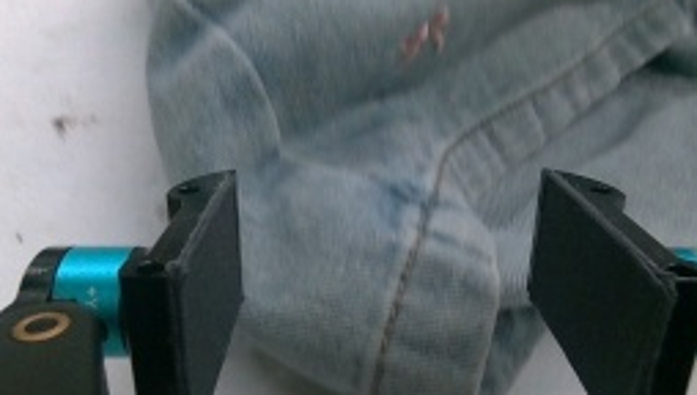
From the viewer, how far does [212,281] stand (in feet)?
0.286

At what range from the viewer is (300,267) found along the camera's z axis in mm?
112

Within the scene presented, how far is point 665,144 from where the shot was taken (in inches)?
7.38

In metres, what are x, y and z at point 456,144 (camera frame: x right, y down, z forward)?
(0.031, -0.015, 0.171)

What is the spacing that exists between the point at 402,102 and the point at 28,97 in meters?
0.120

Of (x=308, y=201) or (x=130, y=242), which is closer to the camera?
(x=308, y=201)

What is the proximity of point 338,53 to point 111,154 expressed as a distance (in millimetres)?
77

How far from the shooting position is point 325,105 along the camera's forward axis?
153 millimetres

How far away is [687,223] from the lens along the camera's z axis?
171 millimetres

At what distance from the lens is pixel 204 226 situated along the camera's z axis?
0.085 metres

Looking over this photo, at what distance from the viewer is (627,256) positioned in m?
0.081

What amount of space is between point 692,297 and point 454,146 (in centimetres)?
10.0

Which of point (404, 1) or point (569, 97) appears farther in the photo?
point (569, 97)

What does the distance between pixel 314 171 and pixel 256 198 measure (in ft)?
0.048

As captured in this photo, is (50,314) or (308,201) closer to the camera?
(50,314)

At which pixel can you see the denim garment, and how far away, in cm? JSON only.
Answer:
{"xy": [522, 61], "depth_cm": 18.4}

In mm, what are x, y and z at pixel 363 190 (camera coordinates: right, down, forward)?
(3, -1, 126)

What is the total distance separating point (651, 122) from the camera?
19.3 centimetres
